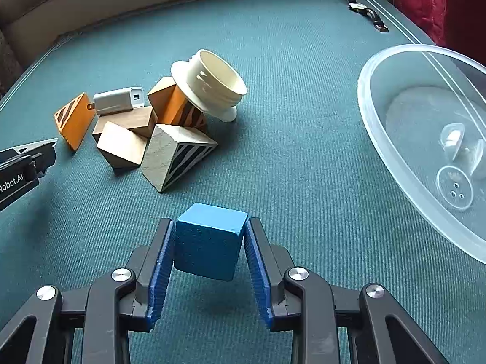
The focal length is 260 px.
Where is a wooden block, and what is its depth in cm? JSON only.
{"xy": [174, 149], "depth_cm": 17.2}
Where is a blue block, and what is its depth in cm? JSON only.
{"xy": [209, 233], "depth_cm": 11.1}
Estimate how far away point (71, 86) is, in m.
0.336
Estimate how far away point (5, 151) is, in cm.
15.4
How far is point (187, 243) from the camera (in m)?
0.115
